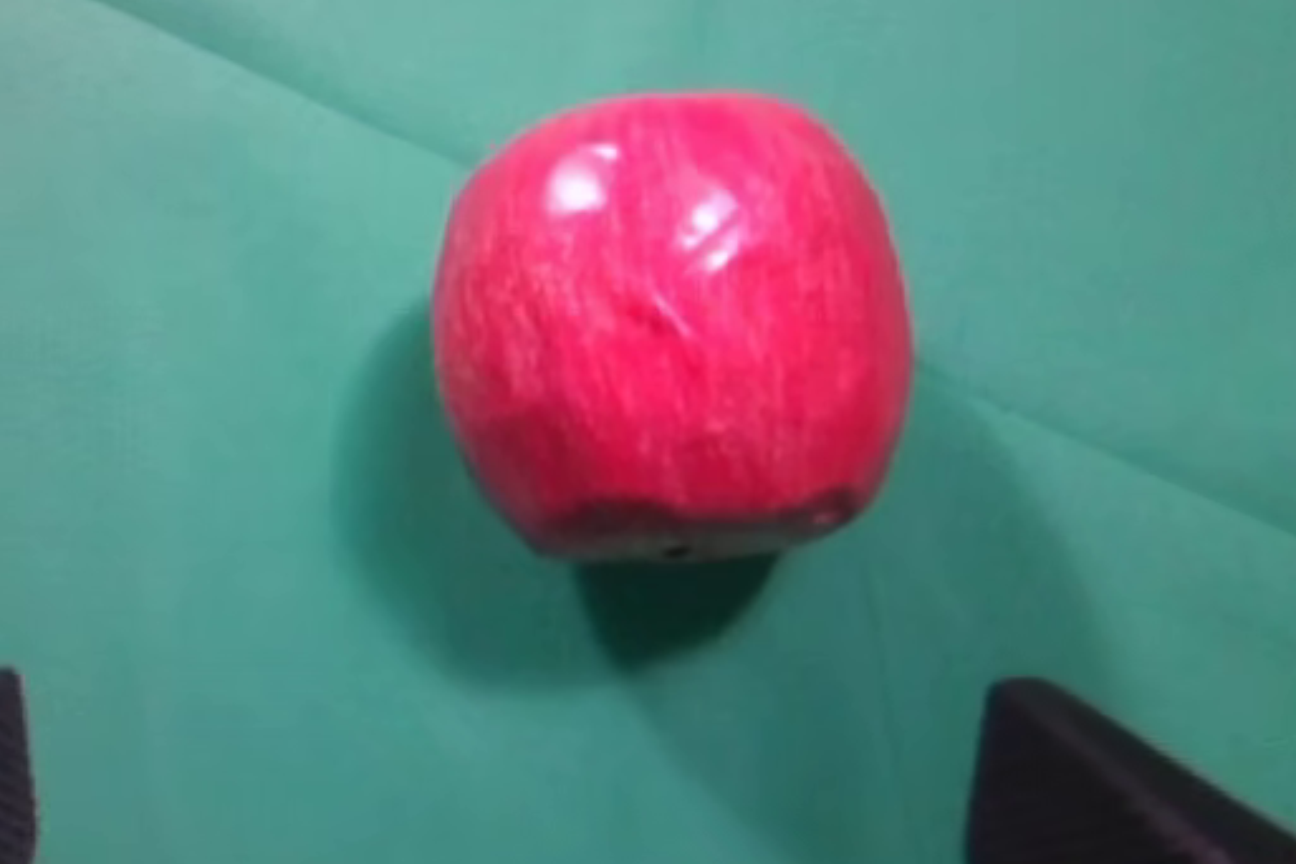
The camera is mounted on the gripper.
(1) I need the width of the apple. (Unit: centimetres)
Solution: My estimate is 7.1 cm.
(2) Guess how far the apple is from the lens. (Unit: centimetres)
Solution: I'd say 16.8 cm.
